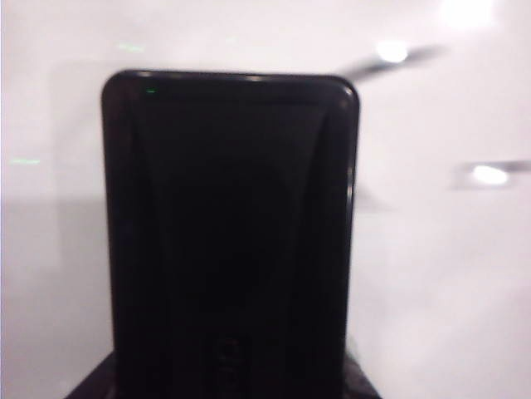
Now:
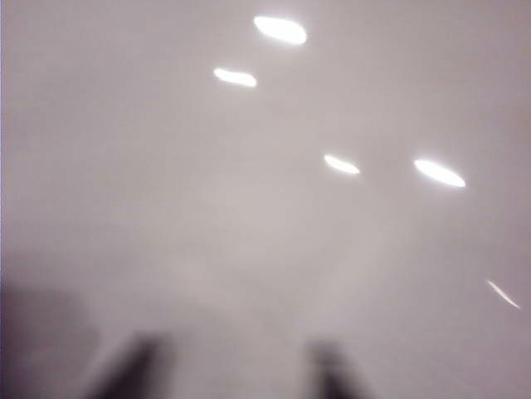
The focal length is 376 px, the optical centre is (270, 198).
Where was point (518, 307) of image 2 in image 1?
out of view
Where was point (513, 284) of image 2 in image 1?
out of view
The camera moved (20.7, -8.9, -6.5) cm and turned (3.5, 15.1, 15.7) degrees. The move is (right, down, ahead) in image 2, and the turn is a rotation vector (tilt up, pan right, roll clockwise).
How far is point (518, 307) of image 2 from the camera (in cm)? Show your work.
In image 1: out of view, so can't triangulate
Estimated depth ≈ 27.3 cm
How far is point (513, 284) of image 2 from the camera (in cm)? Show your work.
In image 1: out of view, so can't triangulate
Estimated depth ≈ 26.9 cm
